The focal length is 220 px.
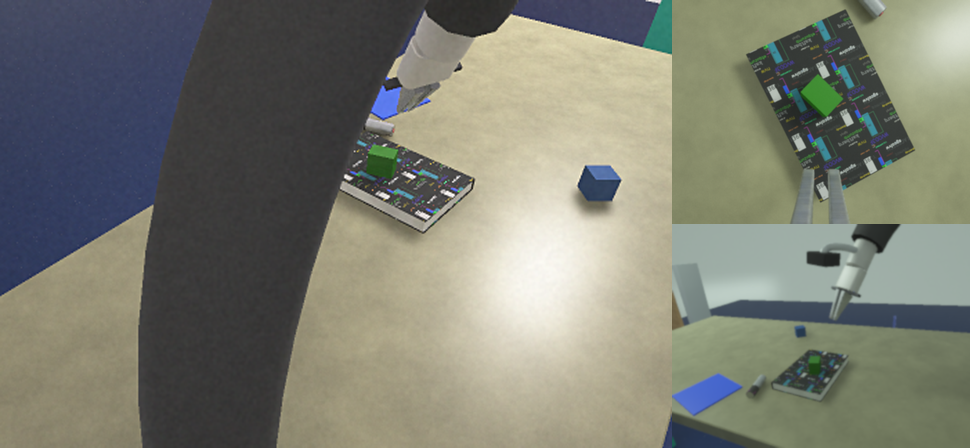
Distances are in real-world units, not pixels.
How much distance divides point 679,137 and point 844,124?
18.1cm

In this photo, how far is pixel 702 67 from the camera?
0.790 ft

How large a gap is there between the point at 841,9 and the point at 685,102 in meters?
0.208

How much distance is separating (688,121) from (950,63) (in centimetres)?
31.8

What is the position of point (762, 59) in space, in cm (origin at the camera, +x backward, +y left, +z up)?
(-22.9, 6.2, 5.6)

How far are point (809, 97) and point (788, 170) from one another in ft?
0.312

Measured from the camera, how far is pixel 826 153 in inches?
9.16

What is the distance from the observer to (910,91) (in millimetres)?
264

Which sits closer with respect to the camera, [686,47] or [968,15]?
[686,47]

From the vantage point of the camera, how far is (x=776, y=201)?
24.4 cm

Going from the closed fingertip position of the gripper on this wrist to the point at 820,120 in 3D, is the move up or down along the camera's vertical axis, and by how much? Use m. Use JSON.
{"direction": "up", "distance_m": 0.023}

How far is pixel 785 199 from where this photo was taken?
0.245 metres

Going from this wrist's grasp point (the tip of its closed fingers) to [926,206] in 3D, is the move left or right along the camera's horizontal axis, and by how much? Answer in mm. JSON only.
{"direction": "right", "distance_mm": 127}

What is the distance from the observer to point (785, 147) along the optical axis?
0.247 m

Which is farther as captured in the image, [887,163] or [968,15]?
[968,15]

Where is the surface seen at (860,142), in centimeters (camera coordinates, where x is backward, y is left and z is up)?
(-23.7, -4.3, -3.3)

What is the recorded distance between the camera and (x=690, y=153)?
236mm

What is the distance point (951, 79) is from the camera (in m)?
0.270

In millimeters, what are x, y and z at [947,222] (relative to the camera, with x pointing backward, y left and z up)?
(-263, -155, -134)

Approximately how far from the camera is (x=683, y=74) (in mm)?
238

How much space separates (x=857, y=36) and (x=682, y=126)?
0.217 m

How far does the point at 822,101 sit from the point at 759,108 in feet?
0.274

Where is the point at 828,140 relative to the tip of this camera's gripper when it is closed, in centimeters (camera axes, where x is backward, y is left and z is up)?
(-11.8, -0.8, 0.2)

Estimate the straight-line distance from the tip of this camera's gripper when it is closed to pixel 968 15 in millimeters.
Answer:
291
